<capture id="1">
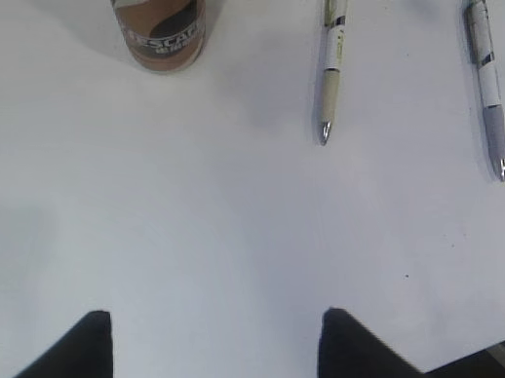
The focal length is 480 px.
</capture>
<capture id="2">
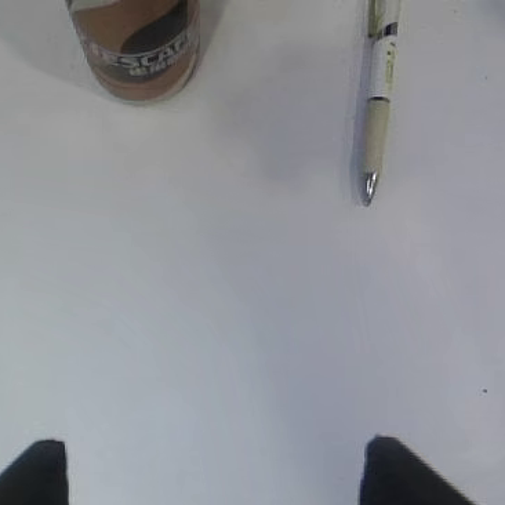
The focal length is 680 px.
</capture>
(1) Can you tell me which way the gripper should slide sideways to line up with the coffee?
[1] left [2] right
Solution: [1]
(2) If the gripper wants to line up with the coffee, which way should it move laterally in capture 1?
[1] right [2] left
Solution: [2]
